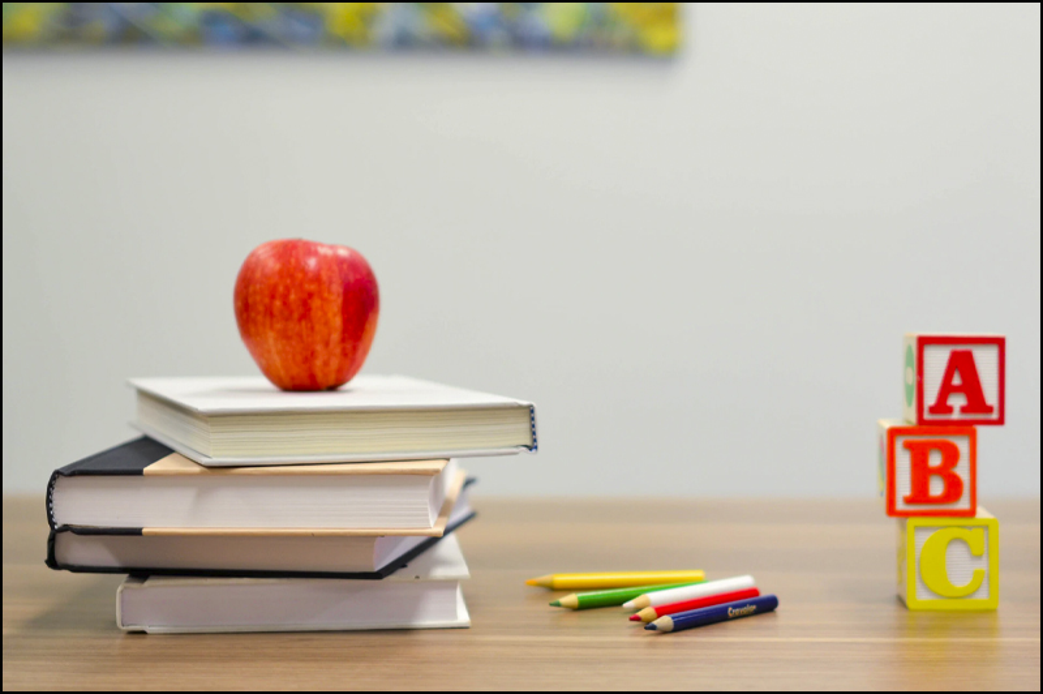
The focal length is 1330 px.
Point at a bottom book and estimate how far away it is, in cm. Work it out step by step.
Location: (301, 600)
Endpoints: (116, 611), (460, 592)
Size in pixels = sqrt((460 - 116)^2 + (611 - 592)^2) = 345 px
Physical size: about 16.6 cm
Distance from the camera = focal length * physical size / size in pixels = 1330 * 16.6 / 345 = 64.0 cm
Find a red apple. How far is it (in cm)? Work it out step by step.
Location: (307, 312)
Endpoints: (282, 240), (333, 386)
Size in pixels = sqrt((333 - 282)^2 + (386 - 240)^2) = 155 px
Physical size: about 8.7 cm
Distance from the camera = focal length * physical size / size in pixels = 1330 * 8.7 / 155 = 74.7 cm
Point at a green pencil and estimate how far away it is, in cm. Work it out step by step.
Location: (610, 596)
Endpoints: (550, 605), (702, 582)
Size in pixels = sqrt((702 - 550)^2 + (605 - 582)^2) = 154 px
Physical size: about 7.7 cm
Distance from the camera = focal length * physical size / size in pixels = 1330 * 7.7 / 154 = 66.5 cm
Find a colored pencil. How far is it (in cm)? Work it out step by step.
Location: (613, 579)
Endpoints: (526, 583), (705, 577)
Size in pixels = sqrt((705 - 526)^2 + (583 - 577)^2) = 179 px
Physical size: about 9.6 cm
Distance from the camera = focal length * physical size / size in pixels = 1330 * 9.6 / 179 = 71.3 cm
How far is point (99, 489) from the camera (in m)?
0.630
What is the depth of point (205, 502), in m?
0.625
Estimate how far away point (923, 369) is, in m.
0.676
